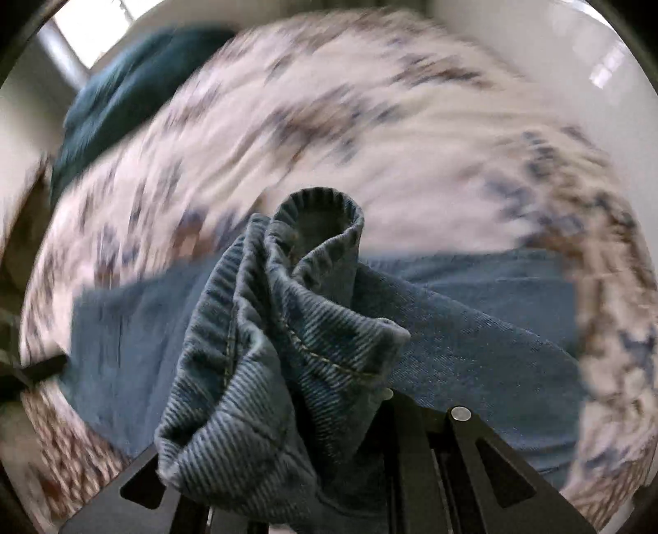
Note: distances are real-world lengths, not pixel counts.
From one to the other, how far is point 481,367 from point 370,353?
109 mm

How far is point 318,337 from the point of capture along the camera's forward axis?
6.7 cm

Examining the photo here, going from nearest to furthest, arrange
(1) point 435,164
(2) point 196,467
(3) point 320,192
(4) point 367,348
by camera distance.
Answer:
1. (2) point 196,467
2. (4) point 367,348
3. (3) point 320,192
4. (1) point 435,164

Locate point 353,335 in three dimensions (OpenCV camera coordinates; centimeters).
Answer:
(0.7, 1.5, 6.4)

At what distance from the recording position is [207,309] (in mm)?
76

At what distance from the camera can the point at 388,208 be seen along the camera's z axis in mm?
279

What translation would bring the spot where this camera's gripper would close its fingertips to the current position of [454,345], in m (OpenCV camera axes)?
(0.074, 0.003, 0.004)

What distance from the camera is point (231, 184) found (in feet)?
1.184

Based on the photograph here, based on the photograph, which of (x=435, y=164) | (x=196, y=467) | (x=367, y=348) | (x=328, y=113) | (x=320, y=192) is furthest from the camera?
(x=328, y=113)

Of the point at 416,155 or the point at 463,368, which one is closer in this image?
the point at 463,368

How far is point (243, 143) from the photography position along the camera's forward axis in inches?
16.12

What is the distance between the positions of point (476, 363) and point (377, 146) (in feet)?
1.041

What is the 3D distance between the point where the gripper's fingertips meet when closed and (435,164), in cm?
29.1

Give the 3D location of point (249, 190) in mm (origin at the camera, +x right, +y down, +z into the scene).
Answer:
(-115, -129, 343)

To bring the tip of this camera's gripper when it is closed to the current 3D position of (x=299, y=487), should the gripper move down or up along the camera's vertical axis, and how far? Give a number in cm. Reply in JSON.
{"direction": "down", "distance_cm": 2.1}

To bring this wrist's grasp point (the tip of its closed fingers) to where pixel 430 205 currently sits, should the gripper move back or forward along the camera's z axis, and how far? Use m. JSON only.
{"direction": "forward", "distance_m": 0.141}

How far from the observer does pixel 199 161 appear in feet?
1.385

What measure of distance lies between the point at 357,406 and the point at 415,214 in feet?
0.814

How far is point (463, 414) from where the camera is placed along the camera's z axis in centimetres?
6.7

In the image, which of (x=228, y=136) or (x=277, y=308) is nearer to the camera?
(x=277, y=308)

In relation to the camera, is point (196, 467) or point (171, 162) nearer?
point (196, 467)

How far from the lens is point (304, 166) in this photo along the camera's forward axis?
33.9cm

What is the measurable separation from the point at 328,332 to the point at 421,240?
0.218m

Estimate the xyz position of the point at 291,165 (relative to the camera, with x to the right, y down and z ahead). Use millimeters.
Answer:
(-53, -168, 347)

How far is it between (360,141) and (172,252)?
0.329m

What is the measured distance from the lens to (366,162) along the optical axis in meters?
0.318
